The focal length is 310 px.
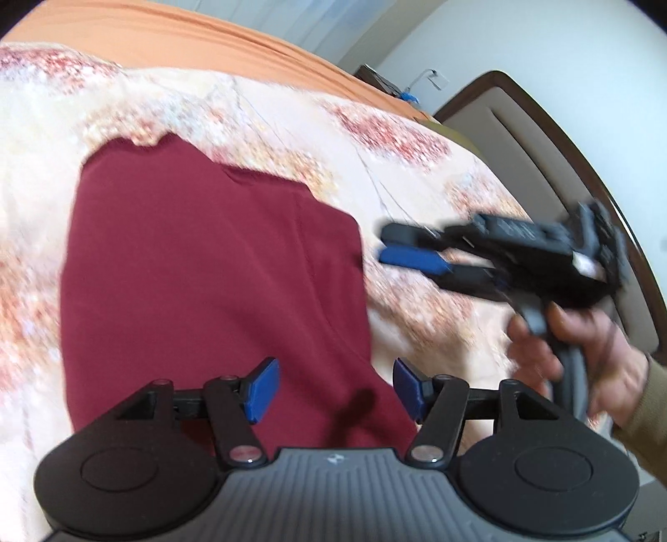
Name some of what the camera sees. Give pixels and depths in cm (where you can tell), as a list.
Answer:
- cable (419, 77)
- orange sheet (187, 42): 48.1 cm
- dark wooden headboard (562, 140): 107.1 cm
- dark red garment (208, 284): 16.5 cm
- floral bedspread (417, 200): 43.5 cm

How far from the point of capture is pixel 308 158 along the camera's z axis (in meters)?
0.34

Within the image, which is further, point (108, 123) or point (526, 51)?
point (526, 51)

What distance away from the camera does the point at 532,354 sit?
0.609 ft

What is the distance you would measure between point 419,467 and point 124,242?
0.576 feet

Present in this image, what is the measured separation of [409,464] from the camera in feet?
0.19

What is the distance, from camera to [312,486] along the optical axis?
50 millimetres

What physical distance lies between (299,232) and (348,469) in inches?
7.58

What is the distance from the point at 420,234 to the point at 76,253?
0.739ft

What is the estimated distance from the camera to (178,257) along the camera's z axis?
0.16 metres

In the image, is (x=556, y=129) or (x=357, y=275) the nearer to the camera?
(x=357, y=275)

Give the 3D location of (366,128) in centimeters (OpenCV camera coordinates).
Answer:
(4.2, -25.5, 45.4)

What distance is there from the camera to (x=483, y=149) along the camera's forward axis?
4.366 feet

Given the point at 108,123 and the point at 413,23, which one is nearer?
the point at 108,123

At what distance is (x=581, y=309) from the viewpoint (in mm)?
180

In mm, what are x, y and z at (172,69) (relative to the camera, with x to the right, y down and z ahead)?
(-209, -269, 273)

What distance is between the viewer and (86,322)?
0.11 metres

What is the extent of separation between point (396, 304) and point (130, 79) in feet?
1.12
